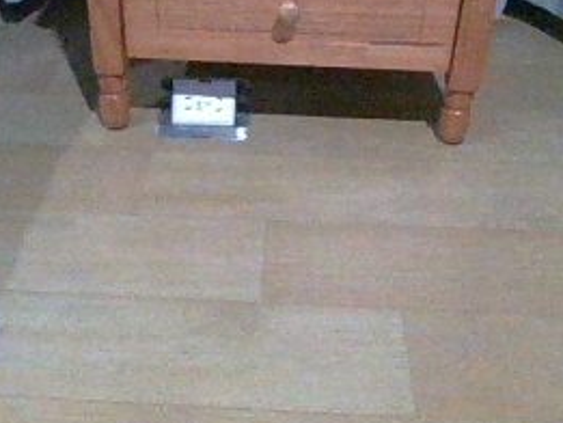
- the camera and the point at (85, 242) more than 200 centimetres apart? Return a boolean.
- false
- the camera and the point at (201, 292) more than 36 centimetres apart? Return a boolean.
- true
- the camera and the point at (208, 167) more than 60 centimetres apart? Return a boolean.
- true
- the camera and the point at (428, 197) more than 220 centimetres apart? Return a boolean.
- false
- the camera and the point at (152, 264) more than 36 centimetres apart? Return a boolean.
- true
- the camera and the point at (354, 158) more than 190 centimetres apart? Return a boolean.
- false
